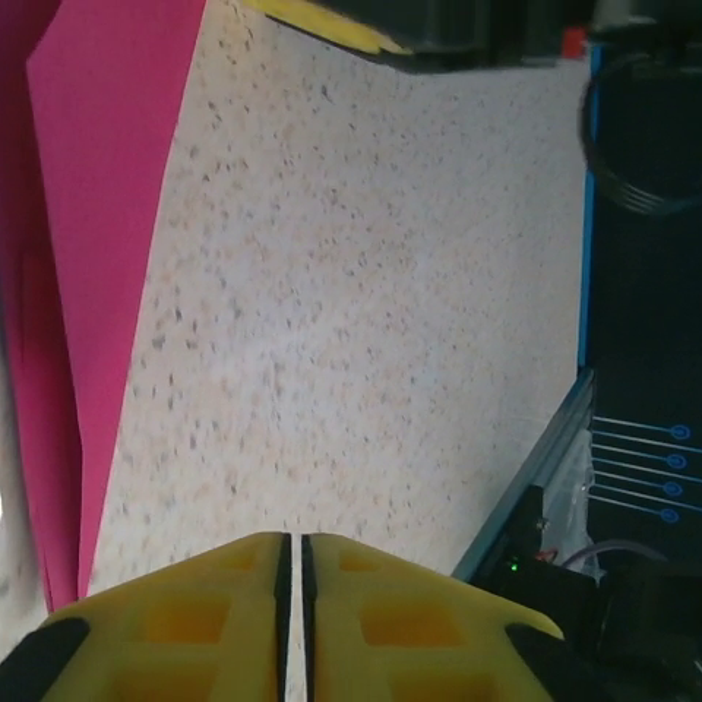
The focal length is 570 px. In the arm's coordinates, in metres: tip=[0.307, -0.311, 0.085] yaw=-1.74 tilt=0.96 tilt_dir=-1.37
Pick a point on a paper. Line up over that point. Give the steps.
Paper: at (79, 79)
Going straight down, the gripper lands at: (63, 462)
Error right in the image ≈ 0.009 m
Error up in the image ≈ 0.088 m
Image right, in the arm's axes = (cos(yaw), sin(yaw)) = (cos(-1.74), sin(-1.74)) = (-0.168, -0.986)
Image up, in the arm's axes = (-sin(yaw), cos(yaw)) = (0.986, -0.168)
Move = error right × image right + error up × image up = 0.009 × (-0.168, -0.986) + 0.088 × (0.986, -0.168) = (0.085, -0.024) m
New position = tip + move = (0.307, -0.311) + (0.085, -0.024) = (0.392, -0.335) m
Length of the move = √(0.085² + (-0.024)²) = 0.088 m
Already lined up (within 0.02 m)? 0.088 ≥ 0.02, so no
